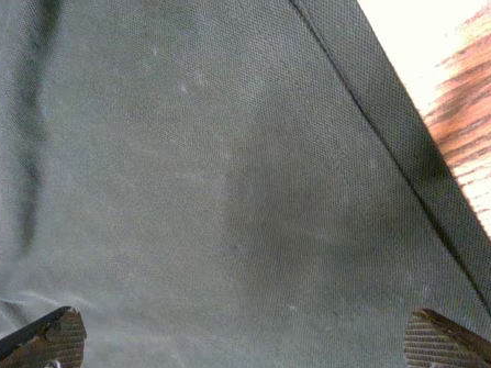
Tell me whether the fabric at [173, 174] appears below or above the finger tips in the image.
above
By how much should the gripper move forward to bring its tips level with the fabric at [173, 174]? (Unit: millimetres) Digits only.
83
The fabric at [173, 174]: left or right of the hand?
left
